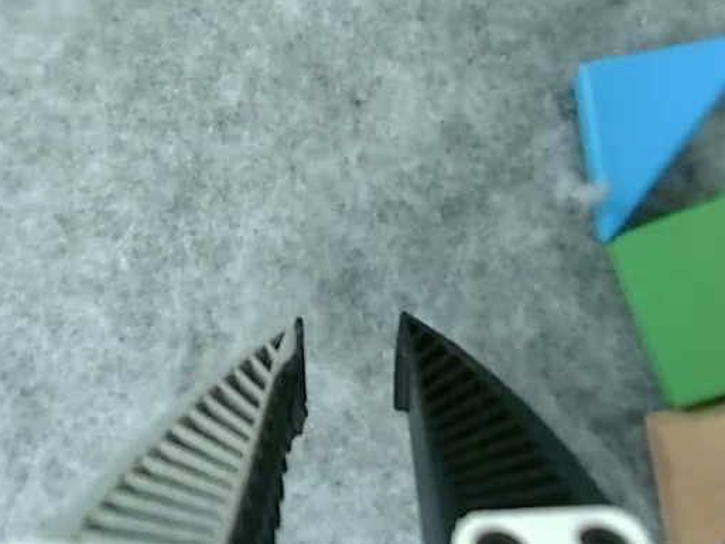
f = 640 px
> Depth order question: does the spot at (214, 526) come after the spot at (62, 21) going away from the camera? Return a boolean.
false
> Depth order question: does the spot at (174, 452) come after the spot at (482, 267) going away from the camera? Return a boolean.
false
> The spot at (260, 143) — depth?
13.9cm
> What's the distance to the spot at (310, 23) from the camera position?
13.5cm
> If I'm looking through this camera, how far away is the spot at (348, 85)?
13.5cm
